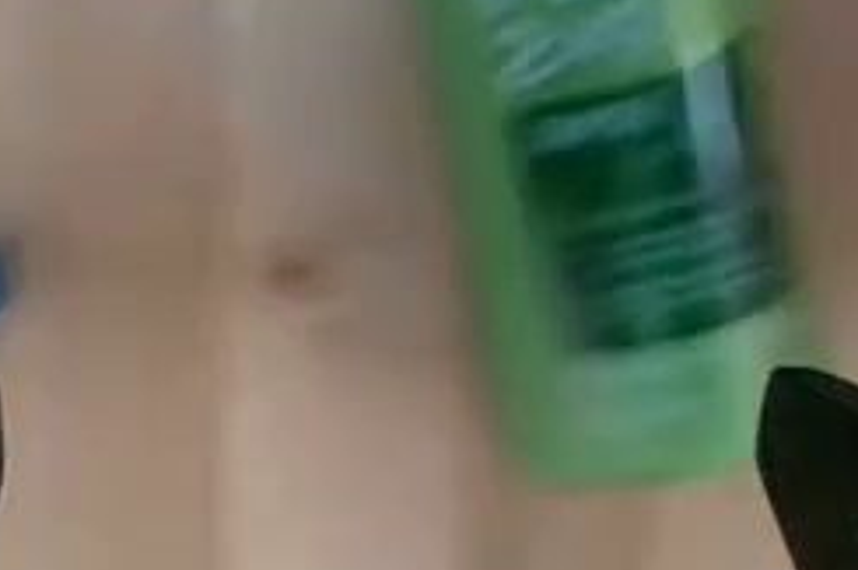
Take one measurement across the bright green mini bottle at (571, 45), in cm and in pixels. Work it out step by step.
Actual size ≈ 3.2 cm
Opposite edges: (432, 71), (745, 14)
Size in the image = √((745 − 432)² + (71 − 14)²) = 318 px
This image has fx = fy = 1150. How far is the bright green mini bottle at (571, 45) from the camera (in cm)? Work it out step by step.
Distance from the camera = focal length × actual size ÷ size in the image = 1150 × 3.2 ÷ 318 = 11.6 cm
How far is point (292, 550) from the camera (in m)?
0.164
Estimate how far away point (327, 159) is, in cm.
15.0
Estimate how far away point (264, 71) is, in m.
0.148
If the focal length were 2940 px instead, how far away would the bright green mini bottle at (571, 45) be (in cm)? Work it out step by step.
Distance from the camera = focal length × actual size ÷ size in the image = 2940 × 3.2 ÷ 318 = 29.6 cm
